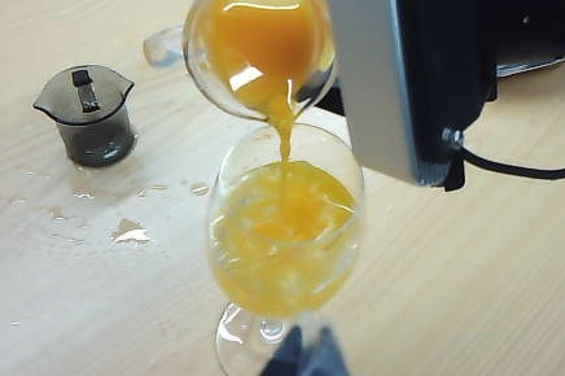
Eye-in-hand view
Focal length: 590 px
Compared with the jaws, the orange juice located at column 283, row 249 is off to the left.
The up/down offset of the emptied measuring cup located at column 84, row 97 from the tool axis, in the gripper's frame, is 5.3 inches down.
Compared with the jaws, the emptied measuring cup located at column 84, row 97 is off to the left.
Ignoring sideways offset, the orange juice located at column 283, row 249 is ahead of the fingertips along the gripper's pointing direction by 5.4 inches.
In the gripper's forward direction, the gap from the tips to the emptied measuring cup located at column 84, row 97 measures 13.8 inches.
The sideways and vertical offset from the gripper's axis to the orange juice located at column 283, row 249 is 1.1 inches left and 4.0 inches down.
